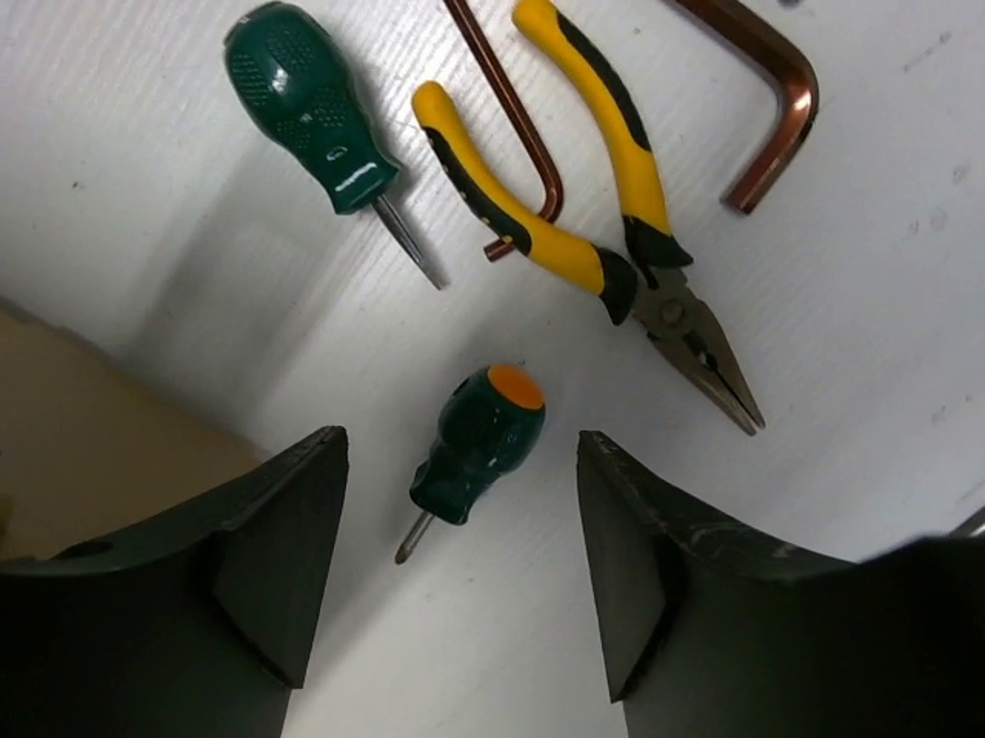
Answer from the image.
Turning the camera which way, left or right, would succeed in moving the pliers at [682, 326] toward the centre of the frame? Right
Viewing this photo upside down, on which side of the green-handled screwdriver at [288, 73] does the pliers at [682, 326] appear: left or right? Left
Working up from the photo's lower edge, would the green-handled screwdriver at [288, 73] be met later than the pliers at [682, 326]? Yes
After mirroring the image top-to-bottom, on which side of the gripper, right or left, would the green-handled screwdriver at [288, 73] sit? Left
